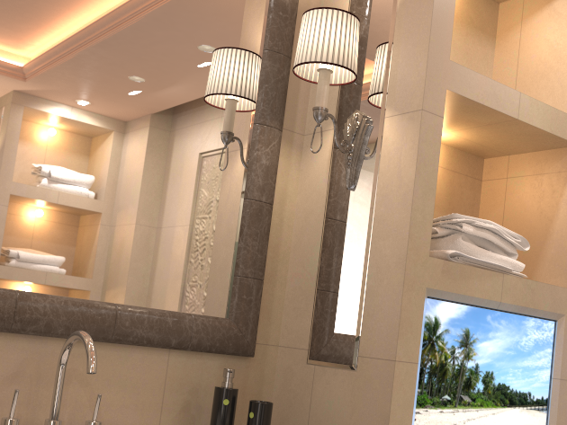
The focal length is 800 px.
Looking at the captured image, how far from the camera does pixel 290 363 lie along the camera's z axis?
227cm

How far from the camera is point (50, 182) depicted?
1.95 m

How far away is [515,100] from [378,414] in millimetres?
973

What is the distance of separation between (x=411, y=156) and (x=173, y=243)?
665mm

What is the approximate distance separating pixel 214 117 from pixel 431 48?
0.61m

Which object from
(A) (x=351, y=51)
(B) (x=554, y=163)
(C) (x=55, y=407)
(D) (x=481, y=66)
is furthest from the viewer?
(D) (x=481, y=66)

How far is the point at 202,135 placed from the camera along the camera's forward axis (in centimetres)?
220

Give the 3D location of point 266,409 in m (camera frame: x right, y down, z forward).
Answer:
(-0.04, 0.51, 2.04)

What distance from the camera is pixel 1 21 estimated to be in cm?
191

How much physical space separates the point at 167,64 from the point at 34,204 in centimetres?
52

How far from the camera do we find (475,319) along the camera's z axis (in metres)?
2.14

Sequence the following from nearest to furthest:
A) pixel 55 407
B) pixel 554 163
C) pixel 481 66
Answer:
pixel 55 407, pixel 554 163, pixel 481 66

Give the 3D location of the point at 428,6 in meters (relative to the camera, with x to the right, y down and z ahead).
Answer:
(0.38, -0.53, 2.09)

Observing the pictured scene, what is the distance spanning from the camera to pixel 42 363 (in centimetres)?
193

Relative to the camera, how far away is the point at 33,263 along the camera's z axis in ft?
6.27

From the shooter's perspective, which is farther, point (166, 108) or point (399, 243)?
point (166, 108)

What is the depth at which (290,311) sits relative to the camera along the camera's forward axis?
2320 mm

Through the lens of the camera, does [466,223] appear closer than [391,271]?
No

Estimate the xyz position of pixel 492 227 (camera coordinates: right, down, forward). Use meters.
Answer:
(0.57, 0.04, 2.17)

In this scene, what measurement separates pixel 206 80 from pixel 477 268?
0.90 m

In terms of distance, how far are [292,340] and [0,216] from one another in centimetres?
87

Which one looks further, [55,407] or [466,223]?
[466,223]

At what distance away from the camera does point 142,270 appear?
6.80ft
